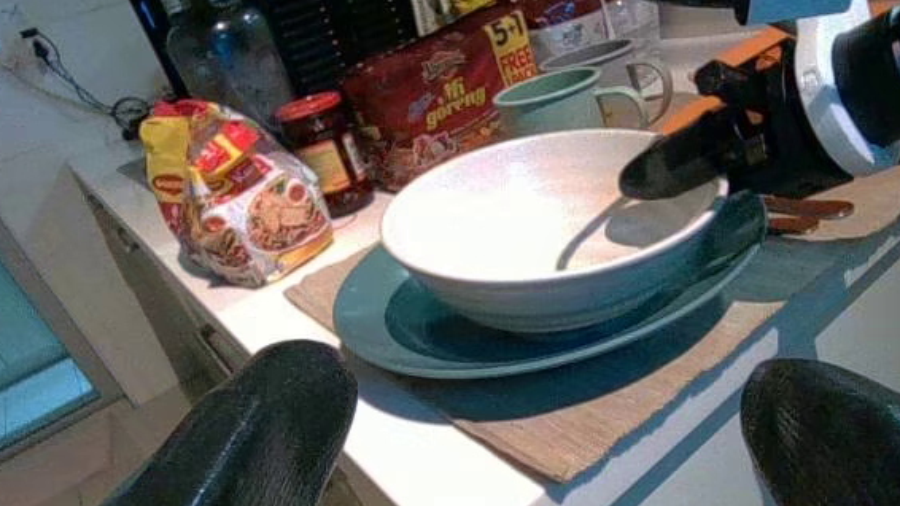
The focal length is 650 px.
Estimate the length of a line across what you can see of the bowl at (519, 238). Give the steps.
Actual size ≈ 14.0 cm
Edge pixels: (396, 259), (715, 205)
Size in the image = √((715 - 396)² + (259 - 205)²) = 324 px
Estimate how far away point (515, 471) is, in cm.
25.9
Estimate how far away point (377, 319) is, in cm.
35.6
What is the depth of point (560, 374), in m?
0.30
